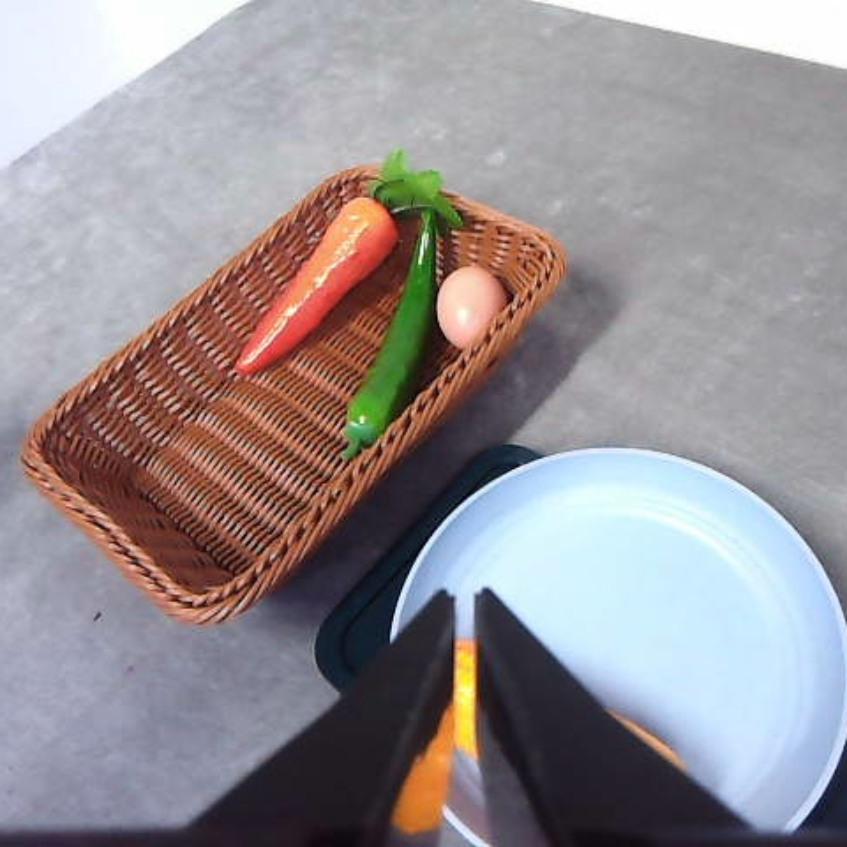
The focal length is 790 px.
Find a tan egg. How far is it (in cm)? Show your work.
Location: (472, 295)
Endpoints: (441, 329), (493, 277)
Apparent span = √((493 - 441)² + (329 - 277)²) = 74 px
True span ≈ 4.5 cm
Distance from the camera = focal length × true span / apparent span = 790 × 4.5 / 74 = 48.0 cm
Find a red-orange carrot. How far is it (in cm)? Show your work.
Location: (362, 233)
Endpoints: (266, 366), (382, 206)
Apparent span = √((382 - 266)² + (366 - 206)²) = 198 px
True span ≈ 12.7 cm
Distance from the camera = focal length × true span / apparent span = 790 × 12.7 / 198 = 50.7 cm
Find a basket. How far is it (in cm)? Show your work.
Location: (202, 472)
Endpoints: (107, 552), (462, 198)
Apparent span = √((462 - 107)² + (552 - 198)²) = 501 px
True span ≈ 29.2 cm
Distance from the camera = focal length × true span / apparent span = 790 × 29.2 / 501 = 46.0 cm
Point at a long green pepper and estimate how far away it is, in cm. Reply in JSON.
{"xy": [385, 392], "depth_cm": 44.9}
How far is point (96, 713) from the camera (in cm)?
41.2
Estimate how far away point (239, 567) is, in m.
0.442
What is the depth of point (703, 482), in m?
0.393
